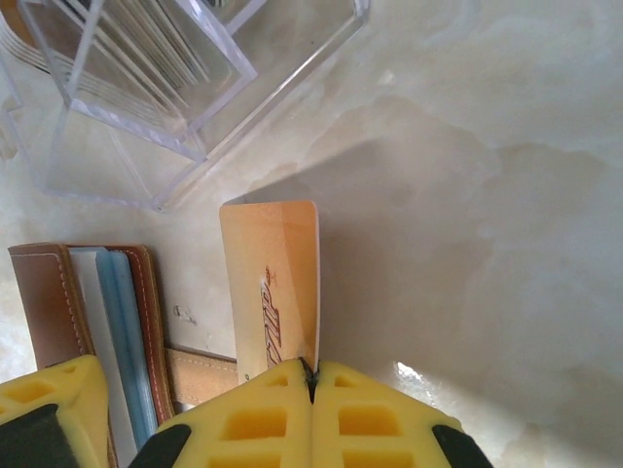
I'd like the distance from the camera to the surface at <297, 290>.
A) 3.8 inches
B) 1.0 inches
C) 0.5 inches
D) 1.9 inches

A

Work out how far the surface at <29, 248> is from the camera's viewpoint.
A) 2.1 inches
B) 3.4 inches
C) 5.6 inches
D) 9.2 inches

C

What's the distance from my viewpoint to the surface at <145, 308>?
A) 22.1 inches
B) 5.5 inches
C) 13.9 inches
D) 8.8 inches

B

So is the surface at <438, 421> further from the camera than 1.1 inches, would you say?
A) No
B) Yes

B

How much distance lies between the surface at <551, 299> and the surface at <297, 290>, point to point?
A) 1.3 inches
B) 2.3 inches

B

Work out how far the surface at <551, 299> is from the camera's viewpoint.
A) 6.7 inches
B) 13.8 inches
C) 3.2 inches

C

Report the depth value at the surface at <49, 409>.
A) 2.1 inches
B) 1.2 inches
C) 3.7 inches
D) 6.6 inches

C

